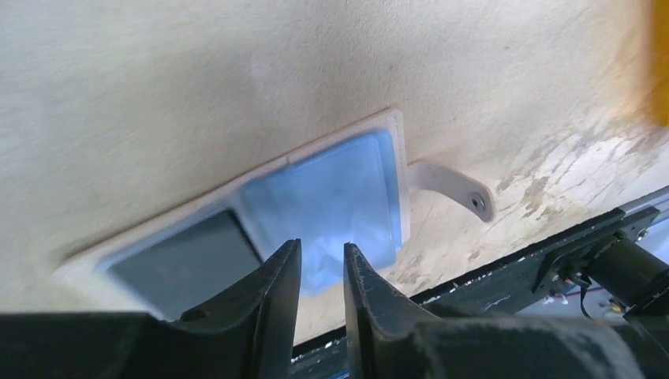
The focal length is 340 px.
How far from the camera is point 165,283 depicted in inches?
6.23

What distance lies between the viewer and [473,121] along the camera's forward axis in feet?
0.628

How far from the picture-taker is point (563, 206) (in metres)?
0.323

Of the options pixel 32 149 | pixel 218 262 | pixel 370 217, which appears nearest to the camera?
pixel 32 149

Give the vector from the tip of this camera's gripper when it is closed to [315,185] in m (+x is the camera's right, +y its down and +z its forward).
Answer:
(-0.003, -0.027, 0.014)

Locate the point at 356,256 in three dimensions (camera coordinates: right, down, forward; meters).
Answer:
(0.006, 0.023, 0.121)

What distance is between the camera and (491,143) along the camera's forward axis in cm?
21.1

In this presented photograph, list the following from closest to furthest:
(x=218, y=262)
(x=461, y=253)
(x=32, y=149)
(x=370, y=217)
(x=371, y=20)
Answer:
1. (x=32, y=149)
2. (x=371, y=20)
3. (x=218, y=262)
4. (x=370, y=217)
5. (x=461, y=253)

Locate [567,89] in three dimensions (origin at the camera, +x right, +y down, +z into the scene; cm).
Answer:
(14.4, -6.5, 21.3)

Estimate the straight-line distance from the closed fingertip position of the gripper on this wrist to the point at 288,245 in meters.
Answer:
0.018

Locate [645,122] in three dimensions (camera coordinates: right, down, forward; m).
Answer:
(0.265, -0.060, 0.291)

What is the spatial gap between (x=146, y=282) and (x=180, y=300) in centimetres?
2.1

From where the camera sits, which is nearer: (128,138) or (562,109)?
(128,138)

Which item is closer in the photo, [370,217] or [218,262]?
[218,262]

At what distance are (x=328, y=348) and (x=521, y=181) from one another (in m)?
0.201

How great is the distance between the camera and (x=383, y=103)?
6.18 inches

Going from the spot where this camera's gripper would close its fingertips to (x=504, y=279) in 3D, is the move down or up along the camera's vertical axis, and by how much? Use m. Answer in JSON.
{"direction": "down", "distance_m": 0.067}

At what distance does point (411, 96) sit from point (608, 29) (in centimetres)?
13.6

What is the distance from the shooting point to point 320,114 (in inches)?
5.75

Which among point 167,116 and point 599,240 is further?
point 599,240

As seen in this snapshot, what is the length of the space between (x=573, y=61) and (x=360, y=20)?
0.486ft

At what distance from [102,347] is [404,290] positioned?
0.886 ft

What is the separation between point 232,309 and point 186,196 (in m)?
0.081

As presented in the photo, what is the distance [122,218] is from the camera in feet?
0.442

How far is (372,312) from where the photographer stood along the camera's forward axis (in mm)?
73

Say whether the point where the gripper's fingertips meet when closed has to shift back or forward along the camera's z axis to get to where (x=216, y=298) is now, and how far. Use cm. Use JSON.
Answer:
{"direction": "back", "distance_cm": 6.4}

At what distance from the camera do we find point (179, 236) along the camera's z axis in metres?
0.148
